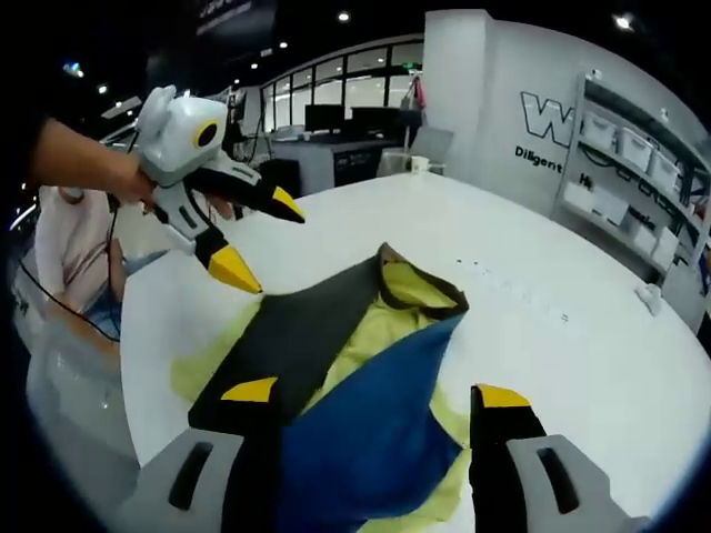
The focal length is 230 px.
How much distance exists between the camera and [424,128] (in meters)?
1.956

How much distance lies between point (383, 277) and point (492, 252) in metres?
0.285

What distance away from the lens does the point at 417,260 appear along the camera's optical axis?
408 mm

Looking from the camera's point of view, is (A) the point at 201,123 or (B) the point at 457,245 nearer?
(A) the point at 201,123

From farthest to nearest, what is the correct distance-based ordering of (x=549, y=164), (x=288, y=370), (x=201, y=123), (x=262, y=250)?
1. (x=549, y=164)
2. (x=262, y=250)
3. (x=288, y=370)
4. (x=201, y=123)

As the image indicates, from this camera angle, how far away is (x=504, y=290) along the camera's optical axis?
0.352 m

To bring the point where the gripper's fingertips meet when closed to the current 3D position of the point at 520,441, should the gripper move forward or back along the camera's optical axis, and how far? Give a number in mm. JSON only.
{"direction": "back", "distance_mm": 78}

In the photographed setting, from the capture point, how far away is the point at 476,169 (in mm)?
2160

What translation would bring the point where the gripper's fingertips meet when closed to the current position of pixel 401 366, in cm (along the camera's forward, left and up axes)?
(8.7, -2.1, -3.0)

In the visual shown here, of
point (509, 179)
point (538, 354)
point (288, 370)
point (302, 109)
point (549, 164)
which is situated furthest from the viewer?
point (302, 109)

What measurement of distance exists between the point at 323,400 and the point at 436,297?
0.196 m

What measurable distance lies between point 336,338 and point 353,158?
2.164 meters

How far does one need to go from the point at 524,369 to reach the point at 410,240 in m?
0.319

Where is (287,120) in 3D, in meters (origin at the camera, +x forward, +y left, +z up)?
(4.628, 2.030, 3.938)

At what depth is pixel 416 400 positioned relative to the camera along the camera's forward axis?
193 millimetres

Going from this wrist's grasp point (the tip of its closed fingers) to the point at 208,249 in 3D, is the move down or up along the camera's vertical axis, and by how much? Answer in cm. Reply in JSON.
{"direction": "up", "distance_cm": 7.8}

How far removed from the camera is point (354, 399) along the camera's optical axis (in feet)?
0.614

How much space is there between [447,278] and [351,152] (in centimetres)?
202.7

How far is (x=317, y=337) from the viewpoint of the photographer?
0.815 ft

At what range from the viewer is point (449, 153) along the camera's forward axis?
2140mm

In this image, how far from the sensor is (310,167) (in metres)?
2.118

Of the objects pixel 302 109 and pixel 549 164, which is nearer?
pixel 549 164

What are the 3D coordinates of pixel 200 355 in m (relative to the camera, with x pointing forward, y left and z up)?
(0.228, 0.211, -0.097)

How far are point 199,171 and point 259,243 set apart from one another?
0.923 feet

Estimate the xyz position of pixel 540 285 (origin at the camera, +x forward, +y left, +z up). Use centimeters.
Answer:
(36.5, -33.1, -1.5)

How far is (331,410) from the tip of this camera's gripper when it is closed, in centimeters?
8.8

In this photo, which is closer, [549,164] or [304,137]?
[549,164]
